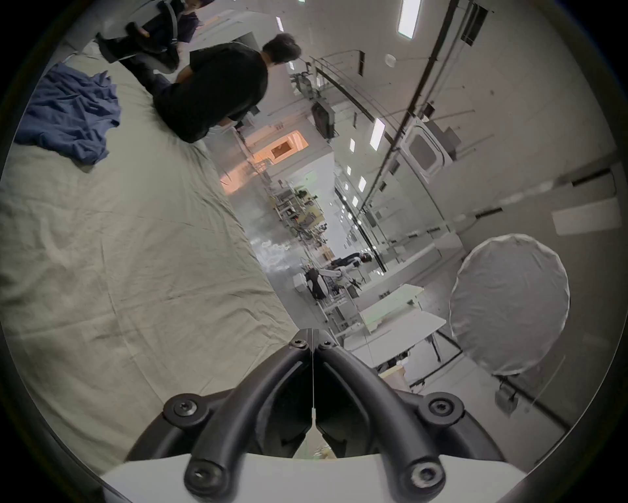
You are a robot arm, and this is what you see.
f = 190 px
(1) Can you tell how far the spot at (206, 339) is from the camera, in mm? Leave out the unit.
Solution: 406
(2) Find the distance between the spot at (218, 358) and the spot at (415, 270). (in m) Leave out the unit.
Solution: 5.675
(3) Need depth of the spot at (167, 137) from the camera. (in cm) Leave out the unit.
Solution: 57.6
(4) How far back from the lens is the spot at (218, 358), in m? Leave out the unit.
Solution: 0.407
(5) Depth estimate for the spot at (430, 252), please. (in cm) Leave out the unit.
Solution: 490.9
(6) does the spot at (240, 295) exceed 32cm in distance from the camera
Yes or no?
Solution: yes
